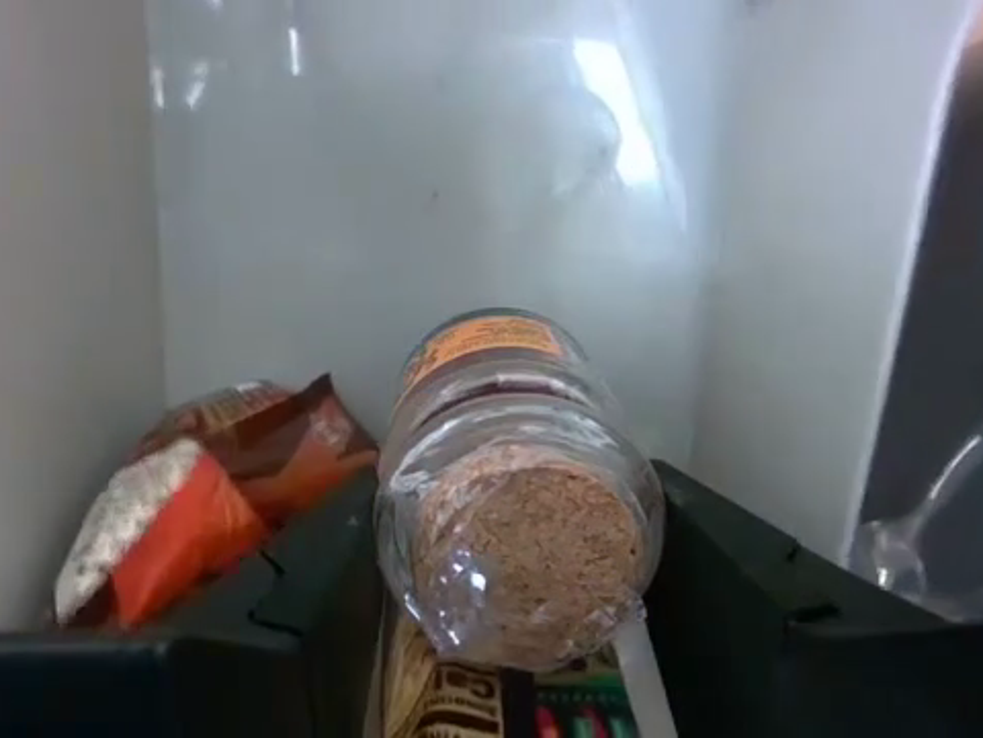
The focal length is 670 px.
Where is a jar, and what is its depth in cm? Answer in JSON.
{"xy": [521, 495], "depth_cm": 7.5}
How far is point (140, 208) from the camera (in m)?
0.140
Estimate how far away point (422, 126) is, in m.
0.137
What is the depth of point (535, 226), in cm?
14.2
